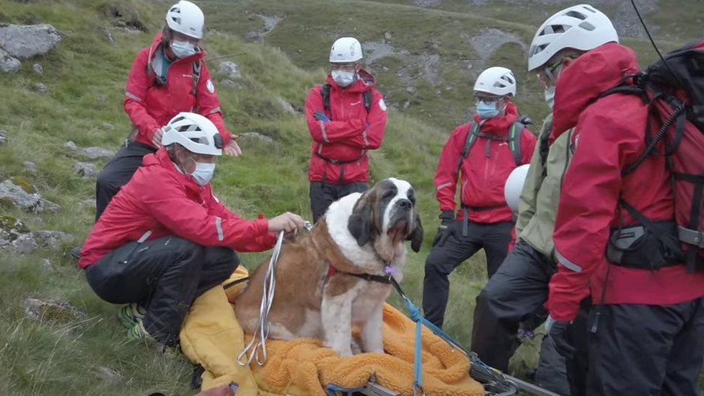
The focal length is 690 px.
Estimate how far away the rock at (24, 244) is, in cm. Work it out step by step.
Endpoints: (11, 244), (37, 244)
True size ≈ 24.3 cm
Size in the image = 37 − 11 = 26 px
Distance = focal length × true size / size in the image = 690 × 24.3 / 26 = 644.9 cm
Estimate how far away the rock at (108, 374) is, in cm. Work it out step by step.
Endpoints: (95, 368), (122, 378)
True size ≈ 19.9 cm
Size in the image = √((122 − 95)² + (378 − 368)²) = 29 px
Distance = focal length × true size / size in the image = 690 × 19.9 / 29 = 473.5 cm
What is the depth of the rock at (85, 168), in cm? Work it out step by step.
Endpoints: (75, 170), (98, 170)
True size ≈ 33.2 cm
Size in the image = 98 − 75 = 23 px
Distance = focal length × true size / size in the image = 690 × 33.2 / 23 = 996.0 cm
